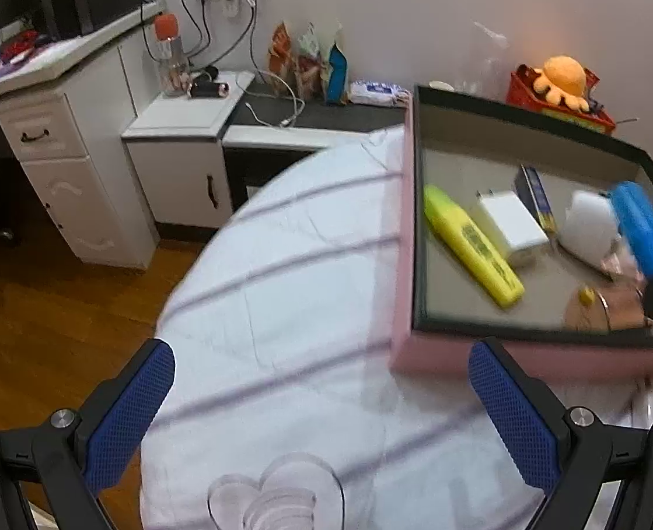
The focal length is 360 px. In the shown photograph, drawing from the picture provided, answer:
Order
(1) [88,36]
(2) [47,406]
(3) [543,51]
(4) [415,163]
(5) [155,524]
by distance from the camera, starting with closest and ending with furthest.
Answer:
(5) [155,524], (4) [415,163], (1) [88,36], (2) [47,406], (3) [543,51]

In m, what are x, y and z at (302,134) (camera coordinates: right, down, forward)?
(-0.061, -0.333, 0.881)

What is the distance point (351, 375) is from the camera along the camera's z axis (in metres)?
0.189

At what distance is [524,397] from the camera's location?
0.078 metres

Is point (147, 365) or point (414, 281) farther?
point (414, 281)

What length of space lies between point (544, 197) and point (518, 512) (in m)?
0.234

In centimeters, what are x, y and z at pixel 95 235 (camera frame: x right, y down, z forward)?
(-72.5, -8.1, 96.1)

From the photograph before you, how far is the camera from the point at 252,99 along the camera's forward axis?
989mm

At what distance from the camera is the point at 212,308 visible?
211 mm

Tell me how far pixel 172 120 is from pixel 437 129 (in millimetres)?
811

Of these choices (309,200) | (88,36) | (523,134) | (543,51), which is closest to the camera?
(309,200)

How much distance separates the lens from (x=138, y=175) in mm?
951

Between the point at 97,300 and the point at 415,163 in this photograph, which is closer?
the point at 415,163

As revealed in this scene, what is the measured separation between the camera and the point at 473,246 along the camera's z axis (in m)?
0.227

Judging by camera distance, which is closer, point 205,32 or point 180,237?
point 205,32

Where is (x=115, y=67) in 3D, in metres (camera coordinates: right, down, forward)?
(-0.565, -0.518, 0.734)

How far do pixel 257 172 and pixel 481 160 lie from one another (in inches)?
28.55

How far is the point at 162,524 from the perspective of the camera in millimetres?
133

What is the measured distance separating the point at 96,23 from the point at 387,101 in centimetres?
86.3

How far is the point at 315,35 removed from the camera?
904mm

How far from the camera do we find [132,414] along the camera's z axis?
8.0cm

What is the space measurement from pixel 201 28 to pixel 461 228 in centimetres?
111.2
